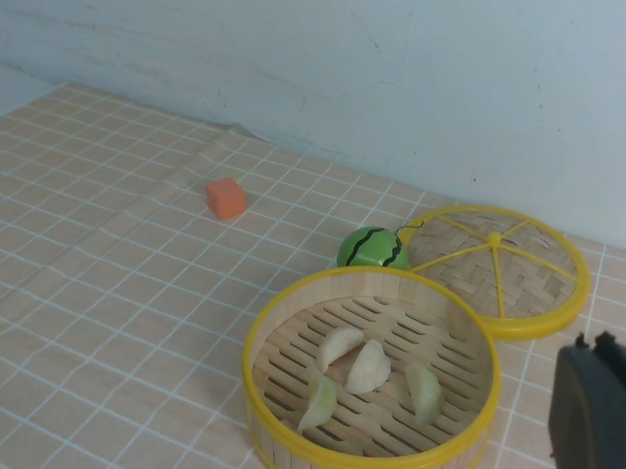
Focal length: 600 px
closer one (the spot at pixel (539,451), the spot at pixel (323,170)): spot at pixel (539,451)
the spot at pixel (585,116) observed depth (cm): 67.2
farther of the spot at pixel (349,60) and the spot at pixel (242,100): spot at pixel (242,100)
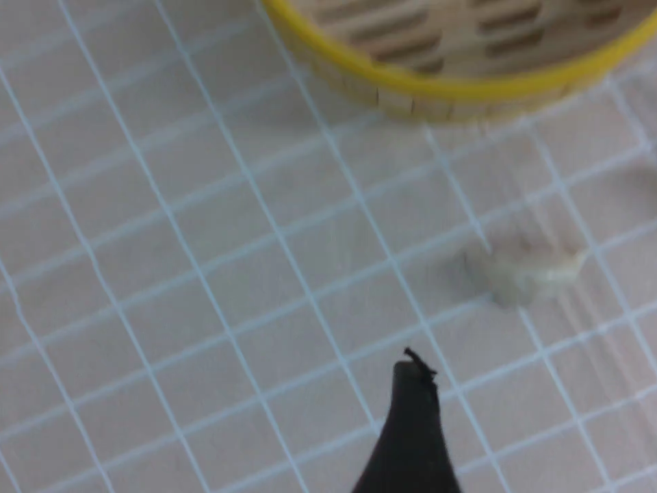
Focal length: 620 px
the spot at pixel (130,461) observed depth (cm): 33.6
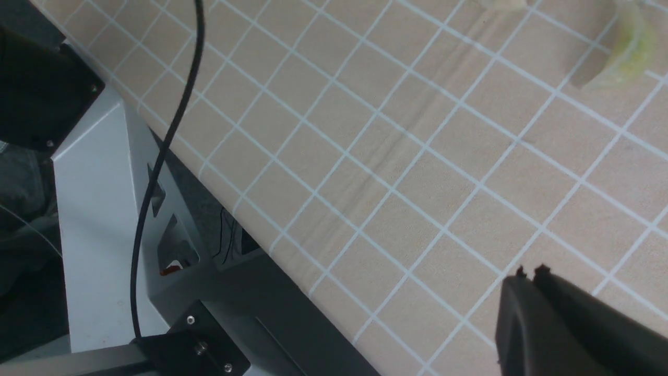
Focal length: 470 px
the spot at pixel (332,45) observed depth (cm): 39.4
